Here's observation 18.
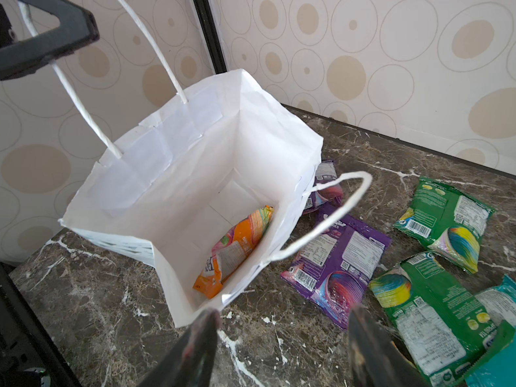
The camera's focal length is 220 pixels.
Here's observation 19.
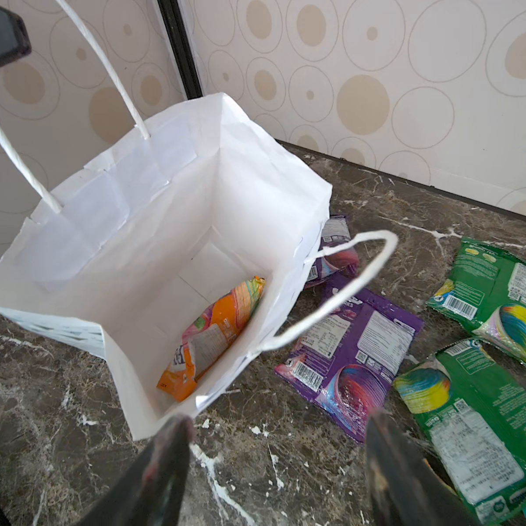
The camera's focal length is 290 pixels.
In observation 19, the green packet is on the right.
